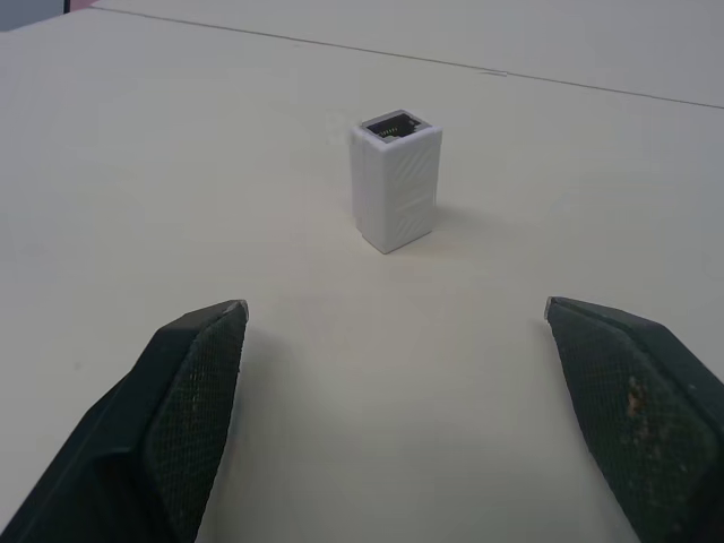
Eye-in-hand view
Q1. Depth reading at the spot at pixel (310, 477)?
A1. 0.085 m.

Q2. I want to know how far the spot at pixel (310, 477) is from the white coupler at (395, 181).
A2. 0.071 m.

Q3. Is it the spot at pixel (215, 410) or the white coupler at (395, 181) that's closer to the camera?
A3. The spot at pixel (215, 410).

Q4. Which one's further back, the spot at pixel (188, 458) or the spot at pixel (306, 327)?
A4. The spot at pixel (306, 327).

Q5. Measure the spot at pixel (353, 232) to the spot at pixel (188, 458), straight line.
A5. 0.084 m.

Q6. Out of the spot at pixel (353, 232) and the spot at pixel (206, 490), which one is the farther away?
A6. The spot at pixel (353, 232).

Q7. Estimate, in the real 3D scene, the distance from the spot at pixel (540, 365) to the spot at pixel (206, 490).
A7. 0.073 m.

